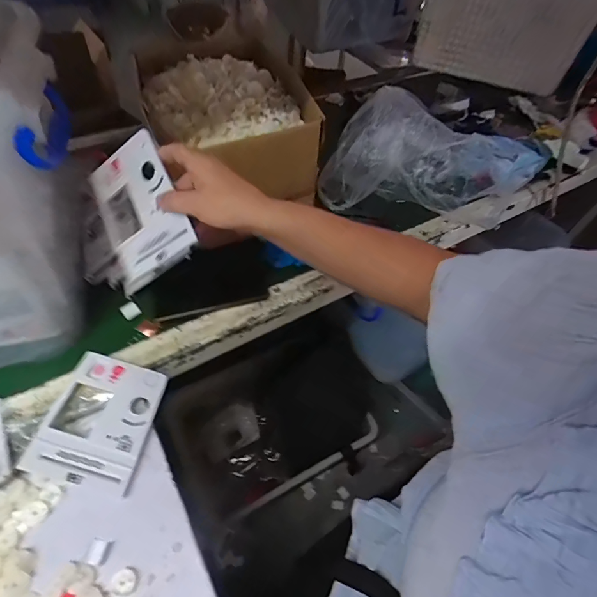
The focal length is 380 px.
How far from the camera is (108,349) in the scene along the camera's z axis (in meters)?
0.52

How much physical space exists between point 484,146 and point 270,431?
827 mm

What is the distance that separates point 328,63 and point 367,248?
2.10 m

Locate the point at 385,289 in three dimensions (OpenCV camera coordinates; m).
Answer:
(0.100, -0.010, 0.436)

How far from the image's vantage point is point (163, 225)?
0.42m

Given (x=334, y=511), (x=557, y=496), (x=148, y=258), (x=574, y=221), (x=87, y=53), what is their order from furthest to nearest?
(x=87, y=53) → (x=334, y=511) → (x=574, y=221) → (x=148, y=258) → (x=557, y=496)

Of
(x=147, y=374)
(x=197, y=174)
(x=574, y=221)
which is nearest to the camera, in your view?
(x=197, y=174)

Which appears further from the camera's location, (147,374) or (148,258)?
(147,374)

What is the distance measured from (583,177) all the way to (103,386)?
1.00 metres

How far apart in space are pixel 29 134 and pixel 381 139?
61.5cm

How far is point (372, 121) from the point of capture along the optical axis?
2.458 ft

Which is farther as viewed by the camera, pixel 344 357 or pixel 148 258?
pixel 344 357

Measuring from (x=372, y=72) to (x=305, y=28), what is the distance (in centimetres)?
25.9

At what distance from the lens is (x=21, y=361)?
0.50m

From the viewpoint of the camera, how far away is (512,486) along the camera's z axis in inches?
9.03

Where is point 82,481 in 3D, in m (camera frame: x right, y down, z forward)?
(-0.234, 0.198, 0.411)

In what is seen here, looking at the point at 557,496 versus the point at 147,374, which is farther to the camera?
the point at 147,374

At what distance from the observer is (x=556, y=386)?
220 mm

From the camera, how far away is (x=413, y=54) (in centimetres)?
126.1

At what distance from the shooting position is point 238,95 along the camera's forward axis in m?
0.57

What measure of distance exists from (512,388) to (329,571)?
426mm

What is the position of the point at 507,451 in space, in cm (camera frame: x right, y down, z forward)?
(13.0, 9.6, 23.7)

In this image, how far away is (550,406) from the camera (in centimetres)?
22.0
